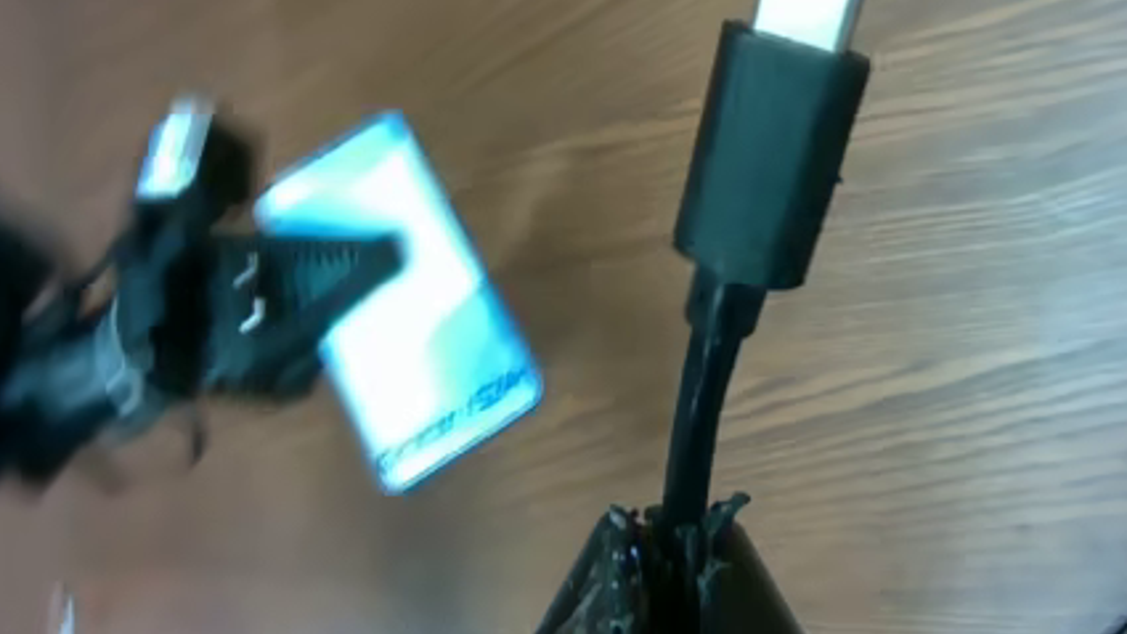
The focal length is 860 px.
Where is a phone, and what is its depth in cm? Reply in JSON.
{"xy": [425, 348], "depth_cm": 36.0}
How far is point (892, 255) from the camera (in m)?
0.436
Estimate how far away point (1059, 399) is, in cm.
39.1
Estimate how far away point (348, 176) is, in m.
0.382
